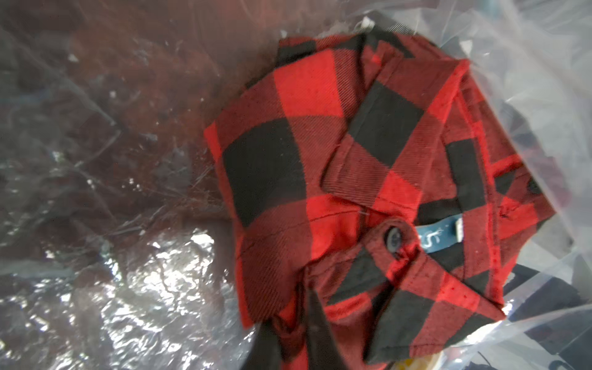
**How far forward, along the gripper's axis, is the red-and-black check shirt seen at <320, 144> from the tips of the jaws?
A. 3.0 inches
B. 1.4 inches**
B

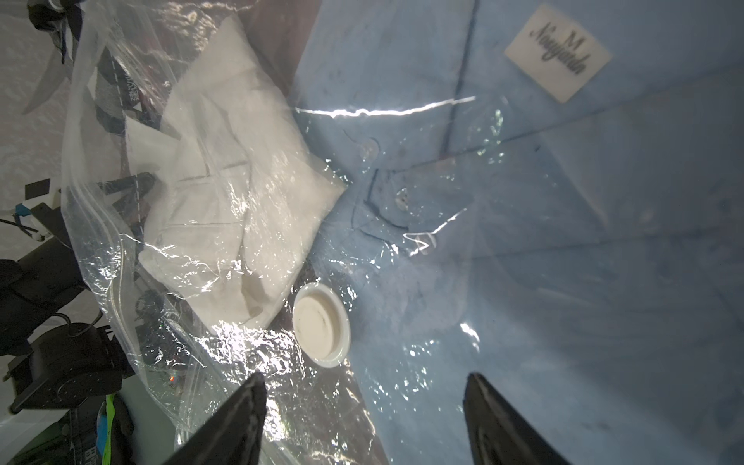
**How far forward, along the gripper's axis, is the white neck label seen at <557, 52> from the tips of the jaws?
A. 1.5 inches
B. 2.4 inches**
B

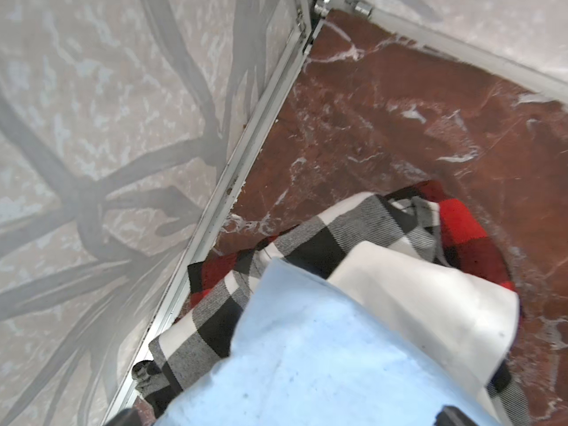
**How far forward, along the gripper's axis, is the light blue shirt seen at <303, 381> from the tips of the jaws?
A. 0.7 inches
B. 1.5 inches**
B

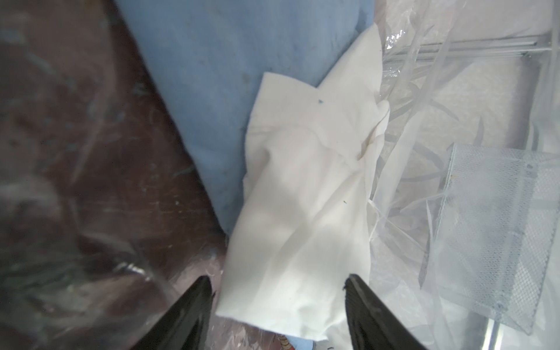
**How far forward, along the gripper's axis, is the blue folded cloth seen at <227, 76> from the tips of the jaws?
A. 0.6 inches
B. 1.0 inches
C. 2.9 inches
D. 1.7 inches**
B

